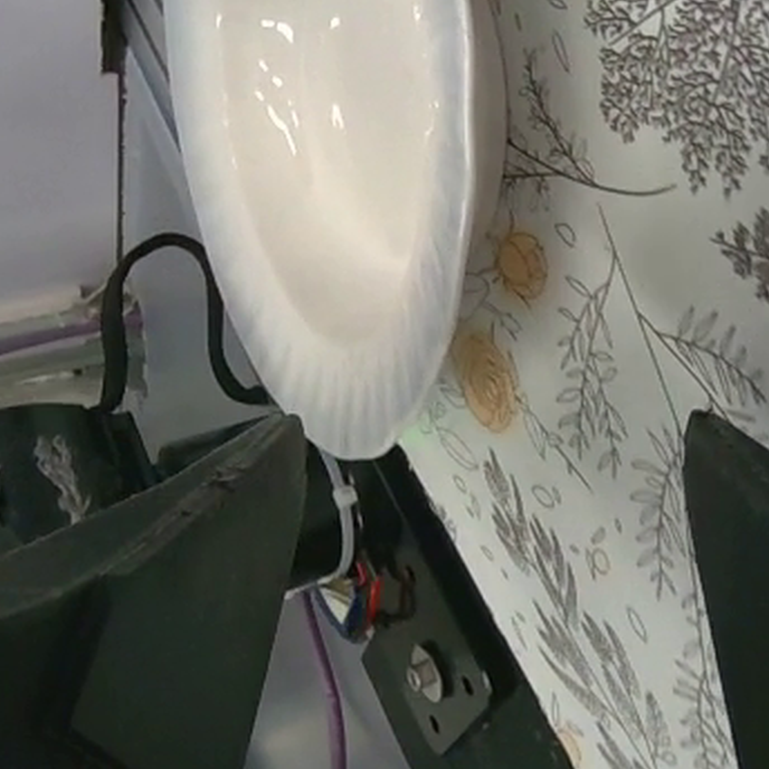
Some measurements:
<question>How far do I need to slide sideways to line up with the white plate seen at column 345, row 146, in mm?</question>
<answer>Left: 45 millimetres</answer>
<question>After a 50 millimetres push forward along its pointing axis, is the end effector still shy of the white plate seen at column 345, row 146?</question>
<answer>Yes</answer>
